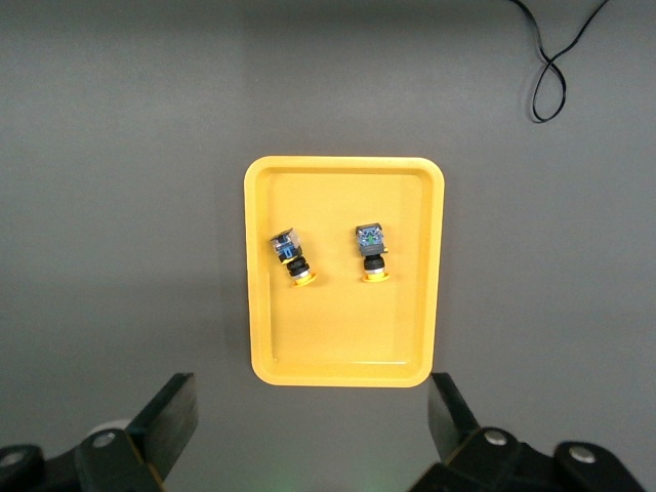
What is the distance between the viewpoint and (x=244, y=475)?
661mm

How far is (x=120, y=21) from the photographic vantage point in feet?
1.694

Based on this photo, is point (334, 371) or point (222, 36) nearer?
point (222, 36)

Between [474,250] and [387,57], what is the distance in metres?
0.289

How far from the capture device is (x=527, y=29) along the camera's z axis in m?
0.505

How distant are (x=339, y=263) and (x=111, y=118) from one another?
0.377 metres

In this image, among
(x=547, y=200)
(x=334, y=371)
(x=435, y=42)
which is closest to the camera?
(x=435, y=42)

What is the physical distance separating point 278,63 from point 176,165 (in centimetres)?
19.8

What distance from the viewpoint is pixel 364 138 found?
21.23 inches

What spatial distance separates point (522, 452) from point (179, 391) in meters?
0.107

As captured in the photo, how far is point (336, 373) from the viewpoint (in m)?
0.603

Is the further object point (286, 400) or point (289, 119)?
point (286, 400)

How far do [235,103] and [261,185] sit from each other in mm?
115

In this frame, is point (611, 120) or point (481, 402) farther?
point (481, 402)

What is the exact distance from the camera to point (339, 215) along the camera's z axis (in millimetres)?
561

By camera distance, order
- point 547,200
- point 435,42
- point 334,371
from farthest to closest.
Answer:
1. point 334,371
2. point 547,200
3. point 435,42

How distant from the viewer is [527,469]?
98 mm

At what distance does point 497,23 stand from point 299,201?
0.345m

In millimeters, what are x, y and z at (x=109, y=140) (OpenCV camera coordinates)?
(-309, -149, 549)

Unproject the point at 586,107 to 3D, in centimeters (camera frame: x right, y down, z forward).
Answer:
(34.0, -18.7, 52.2)

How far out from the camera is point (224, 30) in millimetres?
515

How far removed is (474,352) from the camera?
601 mm

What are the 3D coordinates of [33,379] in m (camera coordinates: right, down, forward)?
(-0.480, 0.213, 0.633)
